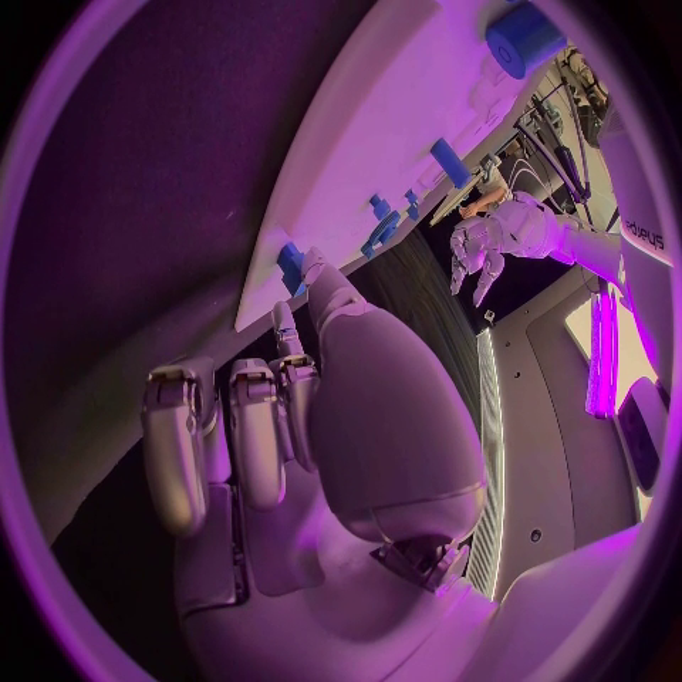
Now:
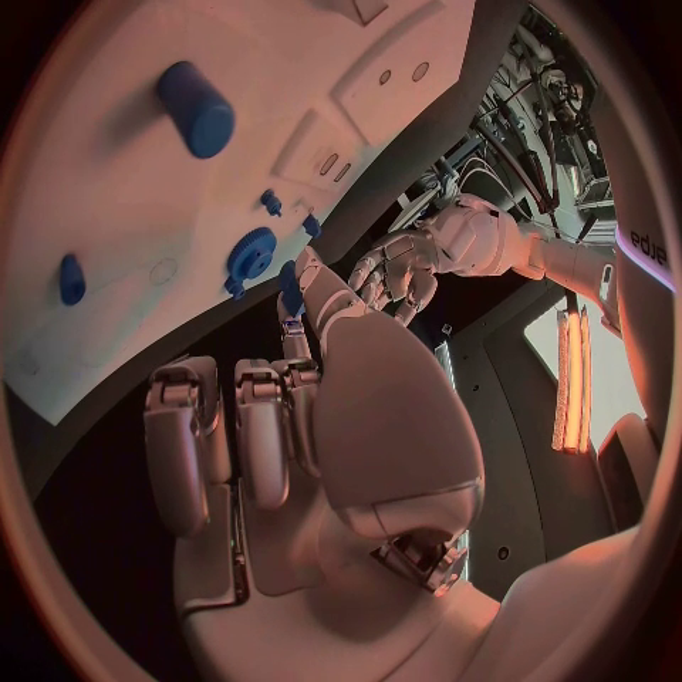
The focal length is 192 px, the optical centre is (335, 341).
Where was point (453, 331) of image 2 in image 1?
[496, 318]
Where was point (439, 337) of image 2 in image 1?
[481, 324]
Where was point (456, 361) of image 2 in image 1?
[499, 349]
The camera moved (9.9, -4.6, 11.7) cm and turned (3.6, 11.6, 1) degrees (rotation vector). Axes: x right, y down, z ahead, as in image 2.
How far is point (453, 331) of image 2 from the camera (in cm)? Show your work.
In image 1: (496, 318)
Lens distortion: too large to triangulate
Estimated depth: about 289.9 cm
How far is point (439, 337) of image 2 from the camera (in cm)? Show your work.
In image 1: (481, 324)
Lens distortion: too large to triangulate
Estimated depth: about 291.8 cm
